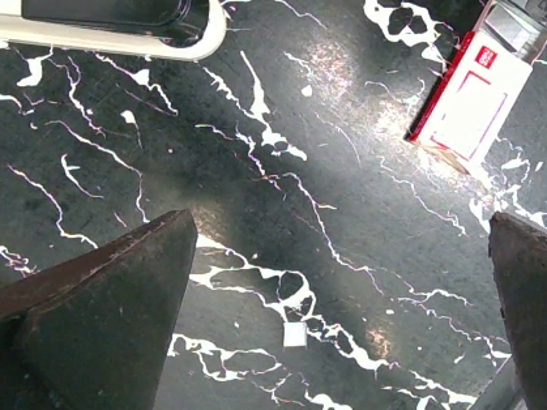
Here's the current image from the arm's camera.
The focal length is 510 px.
### What is the forward (approach-axis) distance from the jaw tips to the stapler located at (65, 0)? (Unit: centimetres)
8.8 centimeters

### Which way, and how far, should the hand shift sideways to be centered on the stapler located at (65, 0)? (Unit: centimetres)
left 10.5 centimeters

